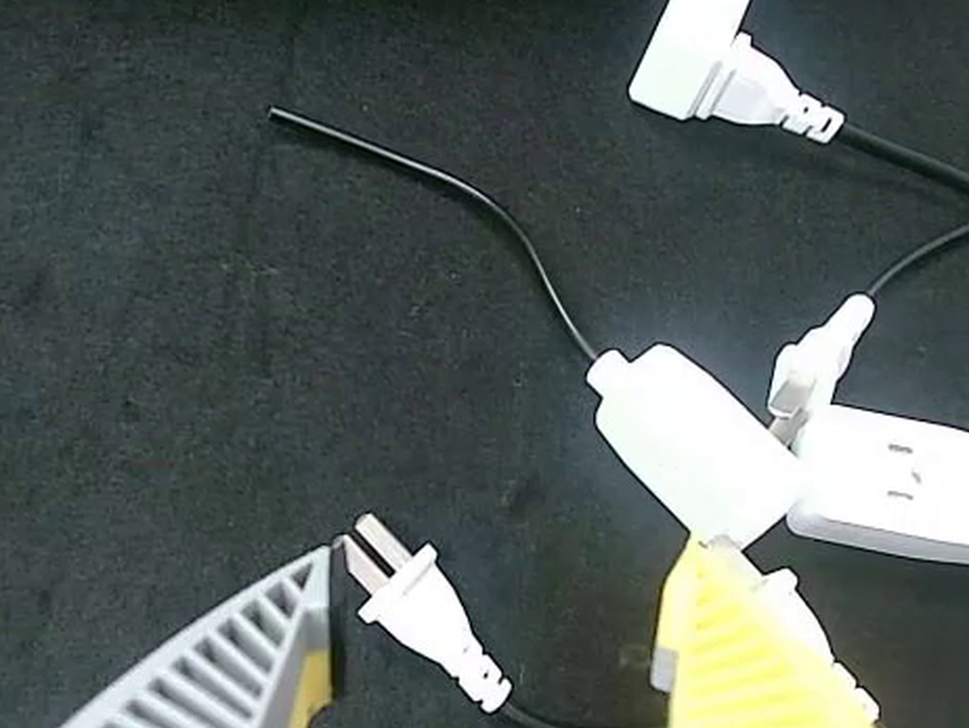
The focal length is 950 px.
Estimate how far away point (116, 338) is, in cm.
25.7
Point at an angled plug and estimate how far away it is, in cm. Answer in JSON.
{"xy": [722, 51], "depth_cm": 26.9}
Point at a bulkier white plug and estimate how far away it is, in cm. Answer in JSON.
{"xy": [688, 441], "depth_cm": 22.6}
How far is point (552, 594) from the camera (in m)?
0.23
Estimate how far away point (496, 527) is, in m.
0.24
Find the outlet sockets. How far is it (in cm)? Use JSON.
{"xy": [907, 483], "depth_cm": 22.8}
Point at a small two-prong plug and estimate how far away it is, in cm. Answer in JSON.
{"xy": [418, 603], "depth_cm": 22.3}
